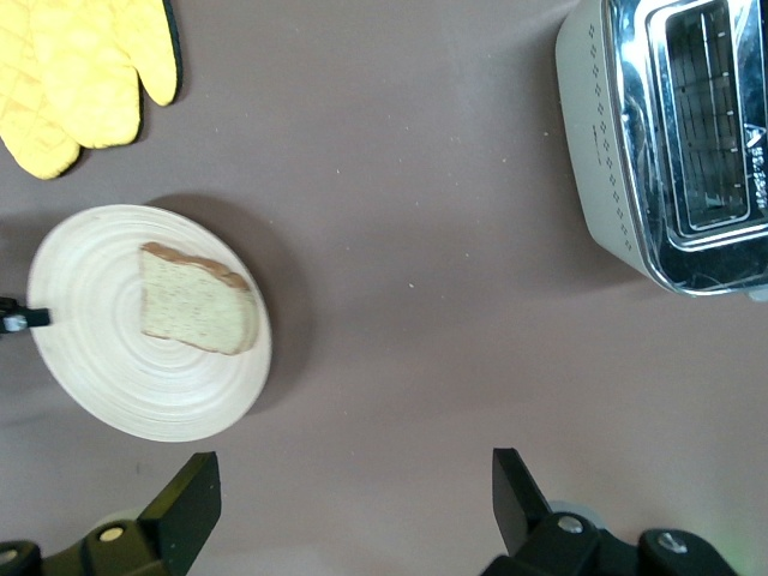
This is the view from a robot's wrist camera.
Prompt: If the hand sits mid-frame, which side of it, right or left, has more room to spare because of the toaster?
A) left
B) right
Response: A) left

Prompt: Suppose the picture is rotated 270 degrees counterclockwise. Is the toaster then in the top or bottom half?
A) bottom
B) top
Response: A) bottom

